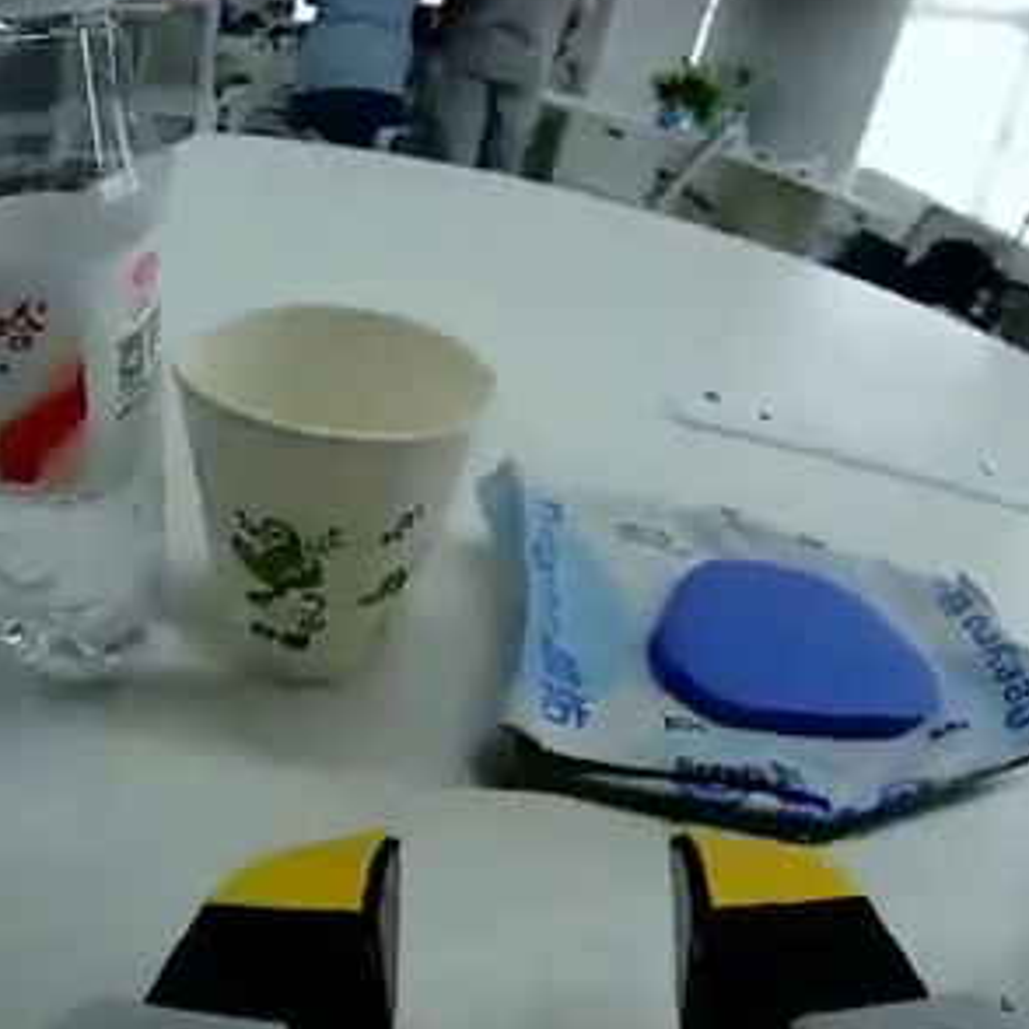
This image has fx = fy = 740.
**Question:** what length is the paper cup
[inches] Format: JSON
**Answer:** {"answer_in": 3.4}

